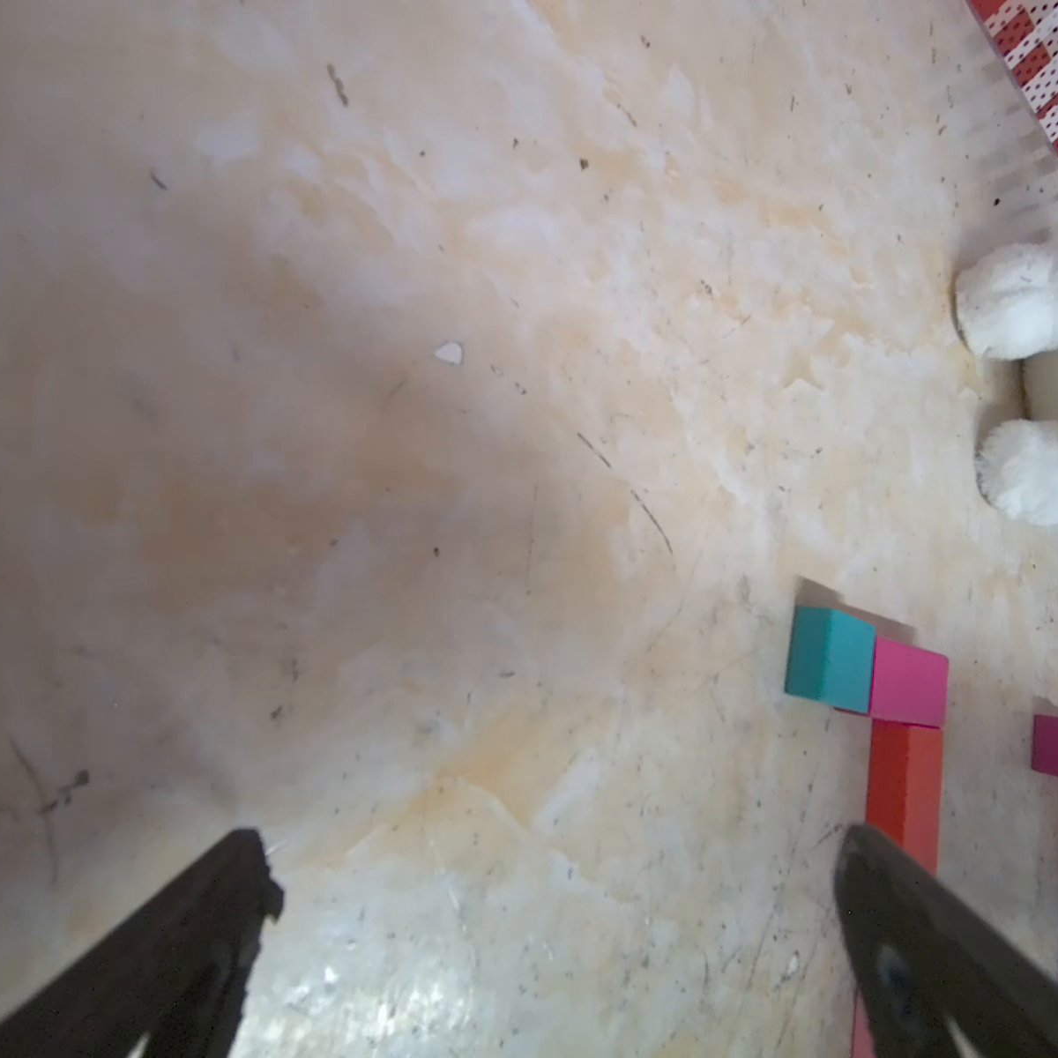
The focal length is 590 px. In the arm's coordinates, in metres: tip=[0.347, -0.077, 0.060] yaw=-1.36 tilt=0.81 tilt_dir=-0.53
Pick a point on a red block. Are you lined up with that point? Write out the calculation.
Red block: pixel (905, 755)
Spot straight below the gripper: (424, 781)
Offset right in the picture ≈ 0.193 m
Offset up in the picture ≈ -0.021 m, after correcting for the viewing angle (in raw pixels, the point is above the landing spot)
Picture right, in the arm's axes = (cos(yaw), sin(yaw)) = (cos(-1.36), sin(-1.36)) = (0.209, -0.978)
Picture up, in the arm's axes = (-sin(yaw), cos(yaw)) = (0.978, 0.209)
Move = offset right × picture right + offset up × picture up = 0.193 × (0.209, -0.978) + (-0.021) × (0.978, 0.209) = (0.020, -0.193) m
Target = tip + move = (0.347, -0.077) + (0.020, -0.193) = (0.367, -0.270) m
Distance to move = √(0.020² + (-0.193)²) = 0.194 m
Lined up (within 0.02 m)? 0.194 ≥ 0.02, so no
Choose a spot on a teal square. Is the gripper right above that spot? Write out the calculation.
Teal square: pixel (830, 663)
Spot straight below the gripper: (424, 781)
Offset right in the picture ≈ 0.139 m
Offset up in the picture ≈ 0.016 m
Picture right, in the arm's axes = (cos(yaw), sin(yaw)) = (cos(-1.36), sin(-1.36)) = (0.209, -0.978)
Picture up, in the arm's axes = (-sin(yaw), cos(yaw)) = (0.978, 0.209)
Move = offset right × picture right + offset up × picture up = 0.139 × (0.209, -0.978) + 0.016 × (0.978, 0.209) = (0.045, -0.133) m
Target = tip + move = (0.347, -0.077) + (0.045, -0.133) = (0.392, -0.210) m
Distance to move = √(0.045² + (-0.133)²) = 0.140 m
Lined up (within 0.02 m)? 0.140 ≥ 0.02, so no
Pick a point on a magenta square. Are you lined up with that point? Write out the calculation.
Magenta square: pixel (912, 674)
Spot straight below the gripper: (424, 781)
Offset right in the picture ≈ 0.196 m
Offset up in the picture ≈ 0.008 m
Picture right, in the arm's axes = (cos(yaw), sin(yaw)) = (cos(-1.36), sin(-1.36)) = (0.209, -0.978)
Picture up, in the arm's axes = (-sin(yaw), cos(yaw)) = (0.978, 0.209)
Move = offset right × picture right + offset up × picture up = 0.196 × (0.209, -0.978) + 0.008 × (0.978, 0.209) = (0.049, -0.190) m
Target = tip + move = (0.347, -0.077) + (0.049, -0.190) = (0.396, -0.267) m
Distance to move = √(0.049² + (-0.190)²) = 0.196 m
Lined up (within 0.02 m)? 0.196 ≥ 0.02, so no
